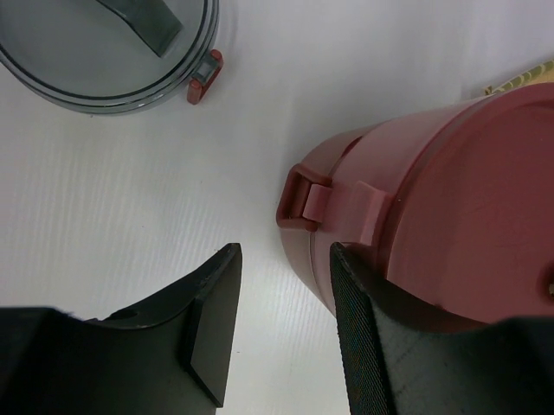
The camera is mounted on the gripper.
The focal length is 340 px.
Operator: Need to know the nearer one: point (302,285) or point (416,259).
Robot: Point (416,259)
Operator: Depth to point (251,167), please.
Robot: 0.264 m
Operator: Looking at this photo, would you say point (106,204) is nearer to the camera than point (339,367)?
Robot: Yes
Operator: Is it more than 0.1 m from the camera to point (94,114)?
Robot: Yes
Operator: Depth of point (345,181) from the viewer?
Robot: 0.153 m
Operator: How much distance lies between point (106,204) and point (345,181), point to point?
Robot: 0.178 m
